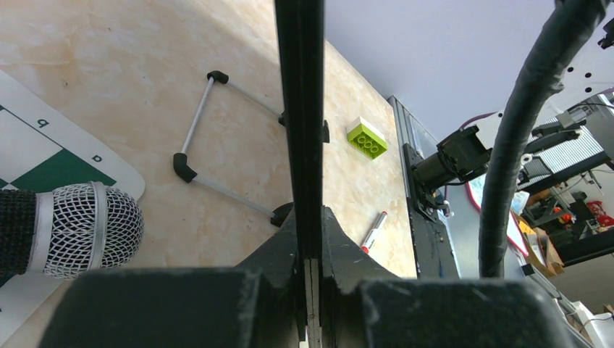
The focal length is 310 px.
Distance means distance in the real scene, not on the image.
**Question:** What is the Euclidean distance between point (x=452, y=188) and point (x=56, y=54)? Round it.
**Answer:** 0.78 metres

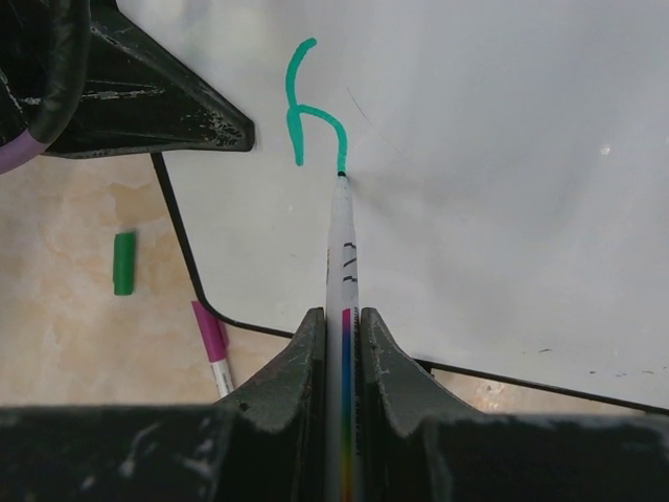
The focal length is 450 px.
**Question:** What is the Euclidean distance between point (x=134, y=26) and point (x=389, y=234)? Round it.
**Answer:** 0.12 metres

